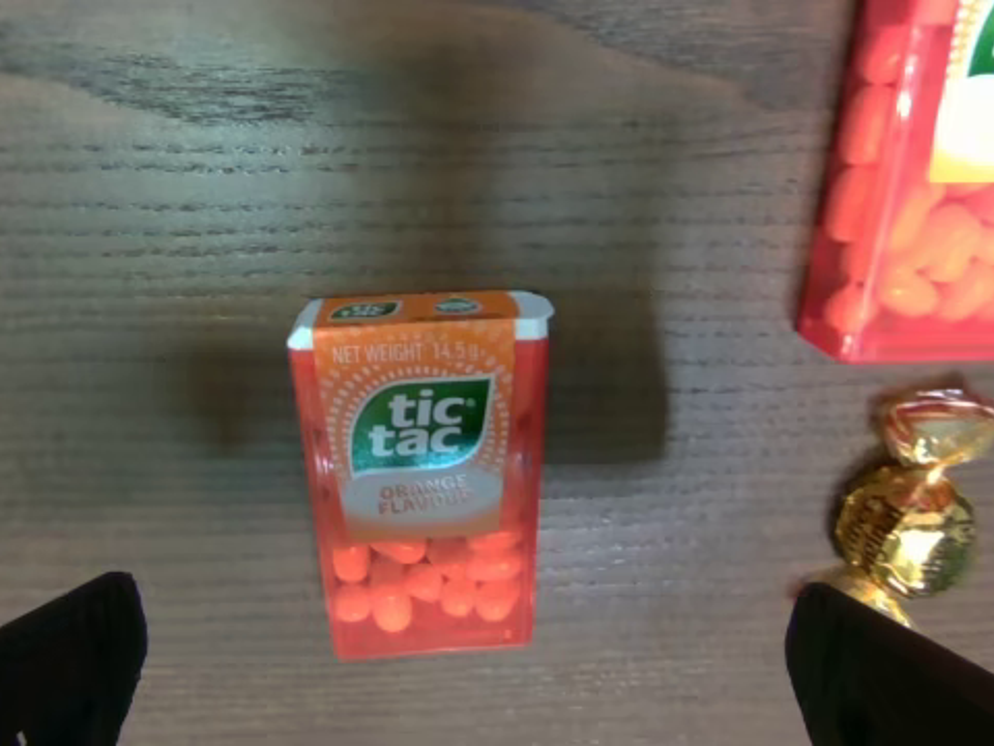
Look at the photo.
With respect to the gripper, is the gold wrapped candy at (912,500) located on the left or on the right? Right.
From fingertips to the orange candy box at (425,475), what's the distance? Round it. 2 centimetres.
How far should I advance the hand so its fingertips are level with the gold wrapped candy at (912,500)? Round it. 3 centimetres.
